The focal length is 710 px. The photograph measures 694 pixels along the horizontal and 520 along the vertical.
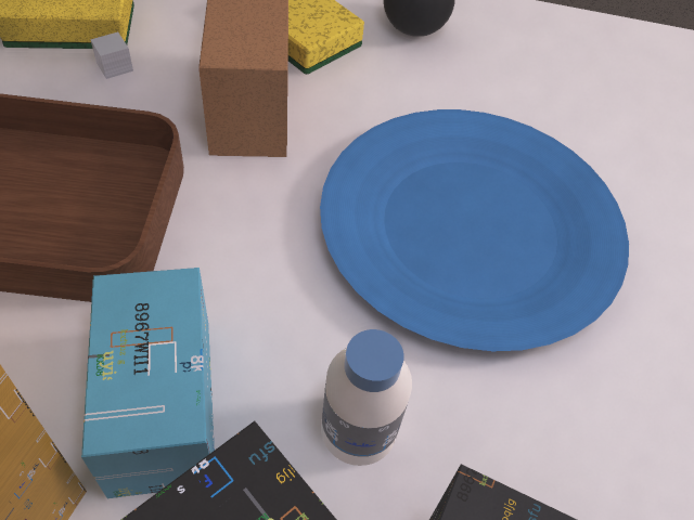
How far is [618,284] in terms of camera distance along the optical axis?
0.50 meters

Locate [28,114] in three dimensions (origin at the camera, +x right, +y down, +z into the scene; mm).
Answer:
(-248, -113, 552)

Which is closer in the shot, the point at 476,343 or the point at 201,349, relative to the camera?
the point at 201,349

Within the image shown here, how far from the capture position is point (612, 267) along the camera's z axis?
1.685ft

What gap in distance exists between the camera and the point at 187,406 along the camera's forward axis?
1.221 feet

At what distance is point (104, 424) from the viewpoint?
36.3 centimetres

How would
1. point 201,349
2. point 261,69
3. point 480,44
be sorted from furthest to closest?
point 480,44 > point 261,69 > point 201,349

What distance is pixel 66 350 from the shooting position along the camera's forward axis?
18.09 inches

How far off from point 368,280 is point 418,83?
0.23 metres

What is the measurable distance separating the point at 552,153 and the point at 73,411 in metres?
0.41

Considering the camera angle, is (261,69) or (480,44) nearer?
(261,69)

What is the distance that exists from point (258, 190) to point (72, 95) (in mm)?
190

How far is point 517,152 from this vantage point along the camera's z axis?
58.3 cm

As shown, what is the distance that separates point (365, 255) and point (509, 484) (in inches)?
7.14

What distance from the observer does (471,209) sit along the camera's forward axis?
551 mm

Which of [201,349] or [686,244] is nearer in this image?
[201,349]

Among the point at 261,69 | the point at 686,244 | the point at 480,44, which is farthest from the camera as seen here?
the point at 480,44

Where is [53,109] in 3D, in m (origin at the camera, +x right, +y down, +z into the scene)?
(-0.226, -0.116, 0.546)

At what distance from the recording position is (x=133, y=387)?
37.6cm

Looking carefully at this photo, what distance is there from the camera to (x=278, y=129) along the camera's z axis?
1.802ft

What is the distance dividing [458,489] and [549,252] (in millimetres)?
255

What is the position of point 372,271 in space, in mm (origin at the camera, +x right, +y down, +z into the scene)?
(18, 8, 499)

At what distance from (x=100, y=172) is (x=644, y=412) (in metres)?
0.43
